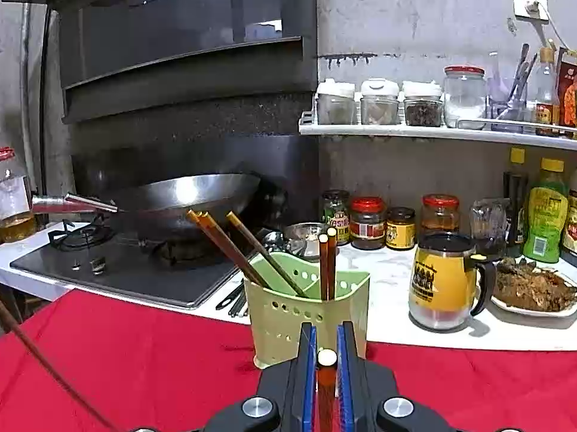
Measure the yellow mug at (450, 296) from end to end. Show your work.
Physical span: about 14.4 cm
Edges: (446, 330), (458, 234)
Span in the image = sqrt((458 - 446)^2 + (330 - 234)^2) = 97 px
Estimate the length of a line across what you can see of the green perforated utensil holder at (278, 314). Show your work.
Physical span: about 14.3 cm
Edges: (249, 312), (368, 299)
Span in the image = sqrt((368 - 249)^2 + (312 - 299)^2) = 120 px
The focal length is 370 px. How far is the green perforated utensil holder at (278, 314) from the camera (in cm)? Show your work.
Depth = focal length * physical span / span in the image = 370 * 14.3 / 120 = 44.1 cm
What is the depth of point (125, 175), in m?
1.045
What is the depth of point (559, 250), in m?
0.756
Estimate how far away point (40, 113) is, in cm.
104.3
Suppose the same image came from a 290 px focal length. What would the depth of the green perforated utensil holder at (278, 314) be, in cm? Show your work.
Depth = focal length * physical span / span in the image = 290 * 14.3 / 120 = 34.6 cm
